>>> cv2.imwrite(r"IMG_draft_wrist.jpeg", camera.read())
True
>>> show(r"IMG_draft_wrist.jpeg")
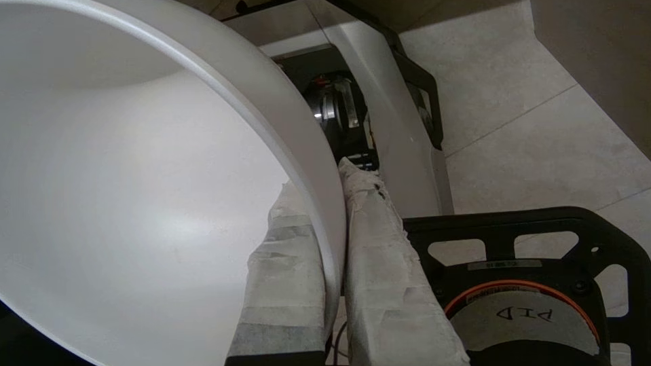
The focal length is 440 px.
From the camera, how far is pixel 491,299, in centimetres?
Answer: ~24.8 cm
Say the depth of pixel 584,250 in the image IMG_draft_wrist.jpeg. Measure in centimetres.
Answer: ~27.3 cm
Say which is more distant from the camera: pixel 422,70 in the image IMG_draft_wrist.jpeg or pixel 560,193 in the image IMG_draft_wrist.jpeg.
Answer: Pixel 560,193 in the image IMG_draft_wrist.jpeg
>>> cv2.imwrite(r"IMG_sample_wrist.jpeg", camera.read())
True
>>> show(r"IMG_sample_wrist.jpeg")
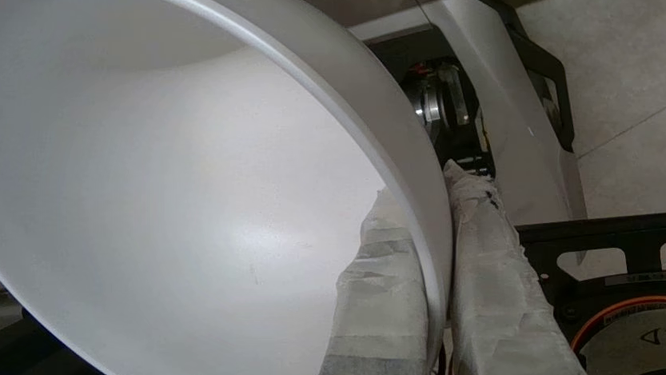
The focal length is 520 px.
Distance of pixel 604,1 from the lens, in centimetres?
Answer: ~88.7 cm
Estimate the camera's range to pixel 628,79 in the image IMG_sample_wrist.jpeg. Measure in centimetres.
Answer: ~94.1 cm
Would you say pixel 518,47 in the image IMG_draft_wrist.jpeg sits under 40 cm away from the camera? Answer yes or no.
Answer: No
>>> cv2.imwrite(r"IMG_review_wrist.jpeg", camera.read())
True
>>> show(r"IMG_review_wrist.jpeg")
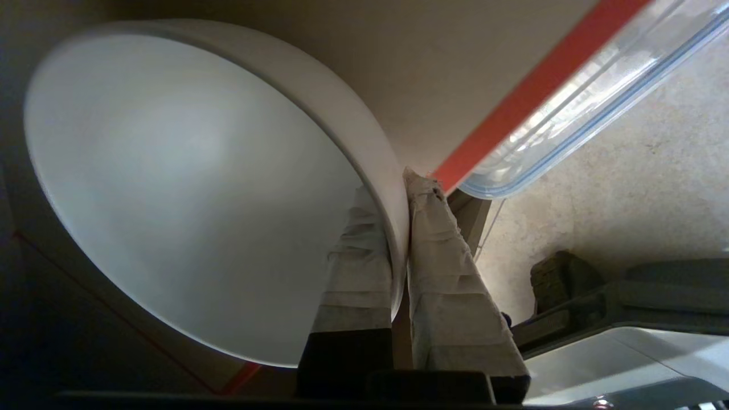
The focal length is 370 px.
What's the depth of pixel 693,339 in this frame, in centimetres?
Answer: ~37.6 cm
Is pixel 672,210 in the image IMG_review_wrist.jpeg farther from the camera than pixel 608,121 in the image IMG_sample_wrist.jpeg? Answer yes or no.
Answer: No
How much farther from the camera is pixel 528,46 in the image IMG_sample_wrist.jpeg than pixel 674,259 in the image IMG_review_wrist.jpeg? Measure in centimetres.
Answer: 20.1 cm
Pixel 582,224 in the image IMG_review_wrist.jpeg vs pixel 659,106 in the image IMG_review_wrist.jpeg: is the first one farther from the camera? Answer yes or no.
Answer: Yes
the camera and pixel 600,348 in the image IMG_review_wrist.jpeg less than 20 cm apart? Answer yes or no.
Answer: No
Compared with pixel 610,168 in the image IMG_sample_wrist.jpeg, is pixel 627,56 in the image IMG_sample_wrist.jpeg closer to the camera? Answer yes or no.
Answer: Yes
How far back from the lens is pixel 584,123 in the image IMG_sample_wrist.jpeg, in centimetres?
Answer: ~101.6 cm
